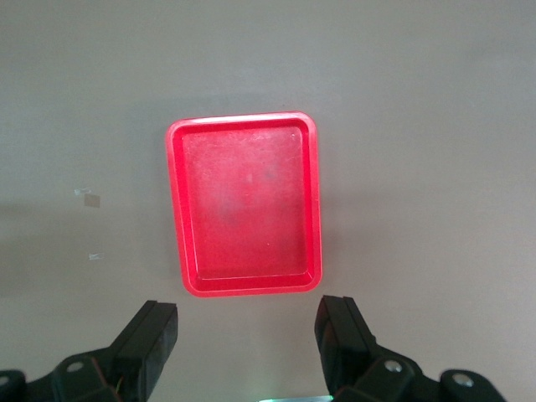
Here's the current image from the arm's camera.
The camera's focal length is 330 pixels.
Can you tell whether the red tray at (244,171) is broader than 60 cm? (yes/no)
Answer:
No.
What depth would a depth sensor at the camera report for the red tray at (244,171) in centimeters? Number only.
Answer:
60.0
